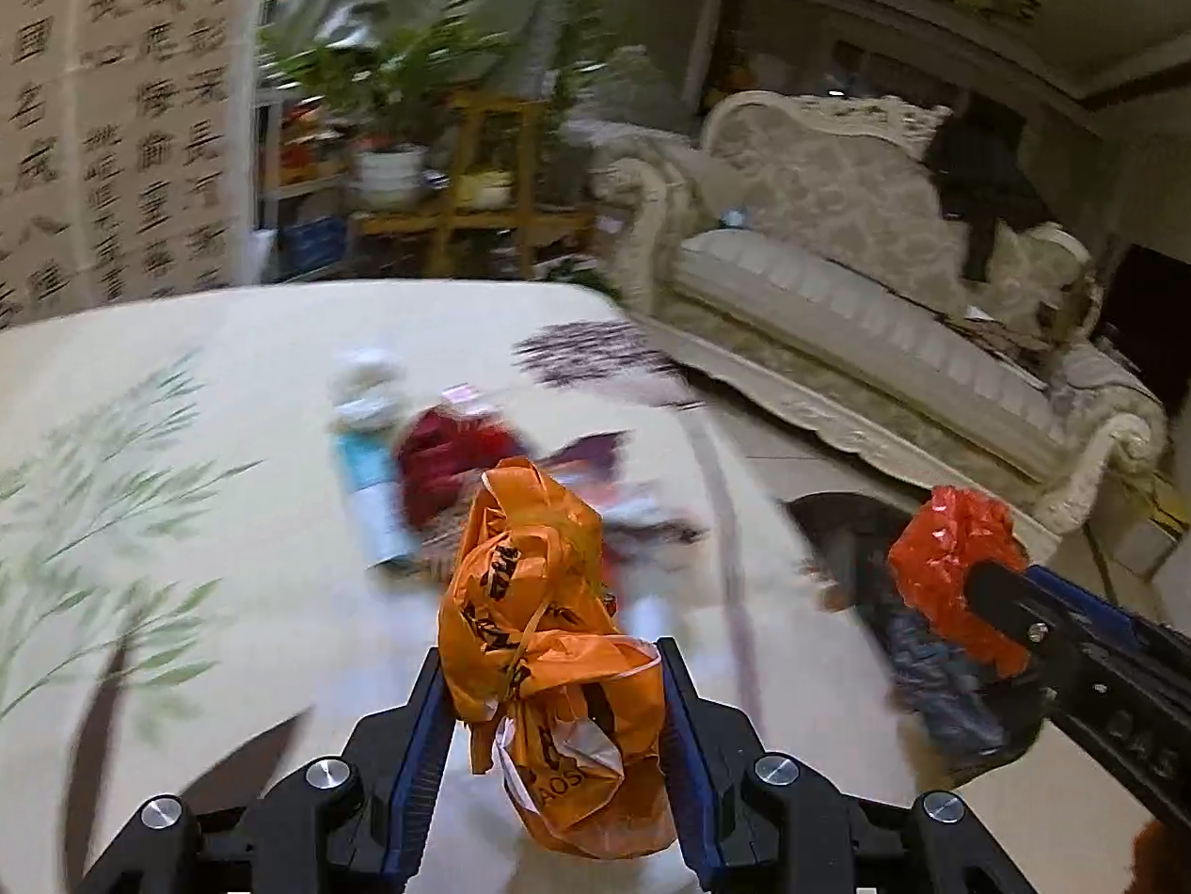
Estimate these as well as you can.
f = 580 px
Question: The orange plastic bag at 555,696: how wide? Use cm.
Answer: About 3.5 centimeters

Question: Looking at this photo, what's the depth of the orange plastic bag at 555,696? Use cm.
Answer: About 9.3 centimeters

